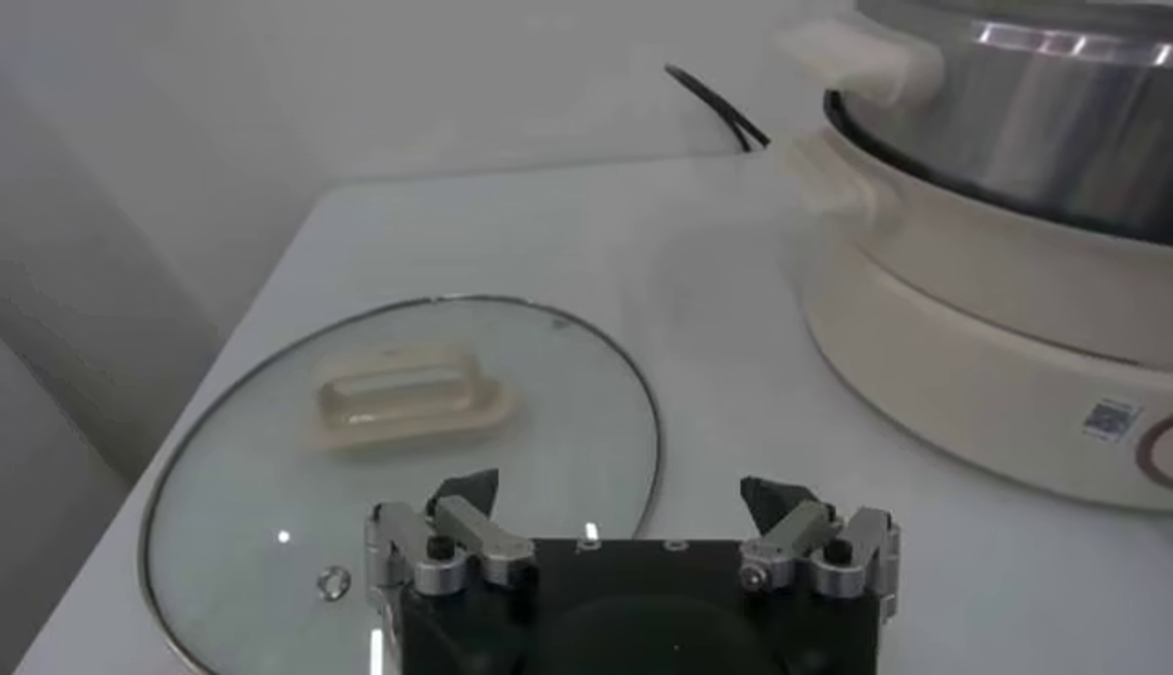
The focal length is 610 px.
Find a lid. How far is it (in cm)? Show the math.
Pixel: (233, 542)
Opposite edges: (149, 601), (626, 355)
Span in pixels = √((626 - 149)² + (601 - 355)²) = 537 px
True span ≈ 28.4 cm
Distance from the camera = focal length · true span / span in pixels = 610 · 28.4 / 537 = 32.3 cm
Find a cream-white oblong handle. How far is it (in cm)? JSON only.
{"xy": [866, 59], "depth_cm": 24.9}
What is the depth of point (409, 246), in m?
0.535
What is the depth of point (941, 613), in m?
0.266
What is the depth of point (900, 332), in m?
0.316
